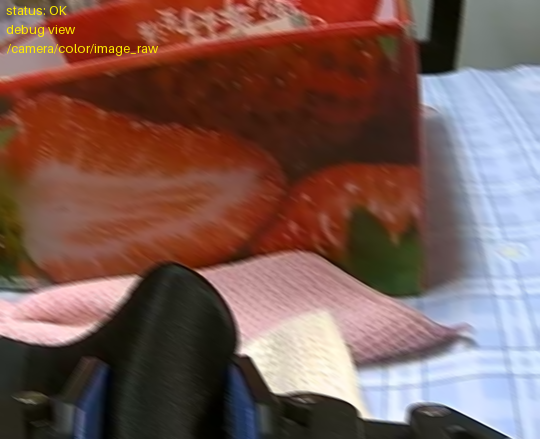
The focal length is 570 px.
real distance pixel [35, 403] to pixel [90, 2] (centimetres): 105.4
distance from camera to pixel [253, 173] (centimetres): 25.5
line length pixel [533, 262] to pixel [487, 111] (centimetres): 21.3
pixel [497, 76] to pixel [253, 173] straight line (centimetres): 39.5
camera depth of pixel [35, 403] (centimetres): 9.0
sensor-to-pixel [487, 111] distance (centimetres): 45.2
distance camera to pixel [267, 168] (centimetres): 25.2
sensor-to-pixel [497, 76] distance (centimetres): 54.4
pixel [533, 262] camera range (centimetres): 27.4
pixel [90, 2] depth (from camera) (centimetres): 100.2
